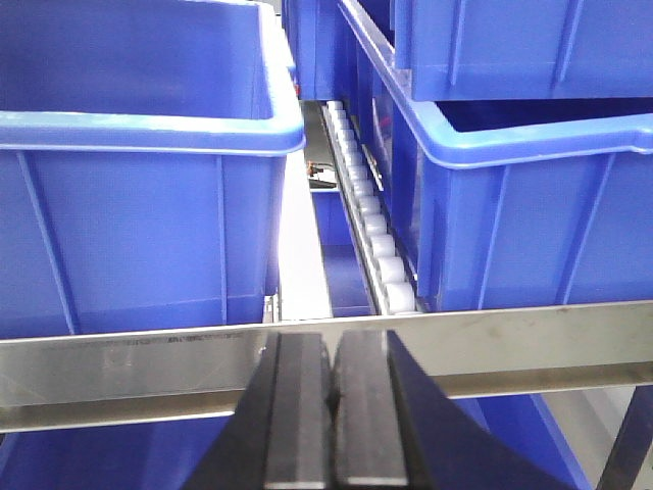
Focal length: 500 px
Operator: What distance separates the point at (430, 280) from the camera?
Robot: 40.6 cm
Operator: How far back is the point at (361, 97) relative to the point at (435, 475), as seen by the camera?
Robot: 55.8 cm
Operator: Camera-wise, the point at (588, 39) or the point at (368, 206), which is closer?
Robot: The point at (588, 39)
